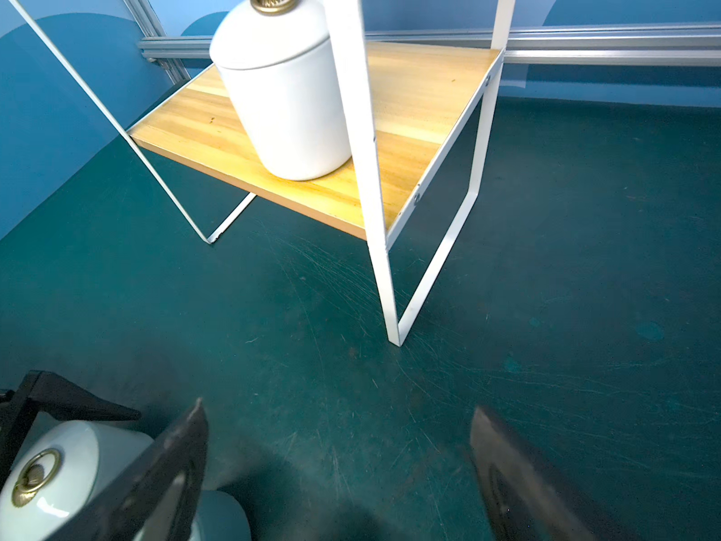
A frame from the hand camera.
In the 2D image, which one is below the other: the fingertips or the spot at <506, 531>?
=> The spot at <506, 531>
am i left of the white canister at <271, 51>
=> No
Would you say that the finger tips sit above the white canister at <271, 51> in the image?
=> No
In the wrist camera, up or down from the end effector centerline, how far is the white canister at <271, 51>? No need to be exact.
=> 106 mm up
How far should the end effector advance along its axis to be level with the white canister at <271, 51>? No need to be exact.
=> ~112 mm
